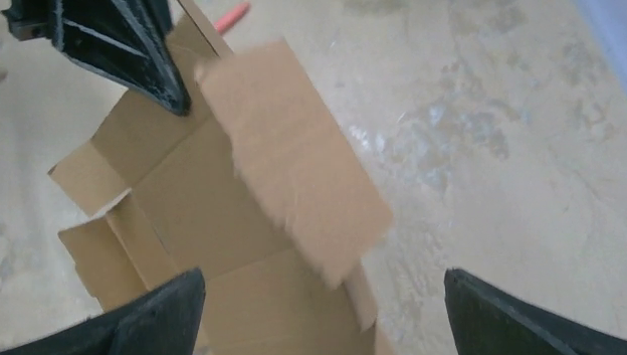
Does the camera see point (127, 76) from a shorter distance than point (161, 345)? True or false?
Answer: False
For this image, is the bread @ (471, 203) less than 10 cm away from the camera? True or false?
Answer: I'd need a view that shows the bread, and this one doesn't.
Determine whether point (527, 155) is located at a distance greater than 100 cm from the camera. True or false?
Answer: False
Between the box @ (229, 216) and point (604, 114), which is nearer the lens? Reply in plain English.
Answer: the box @ (229, 216)
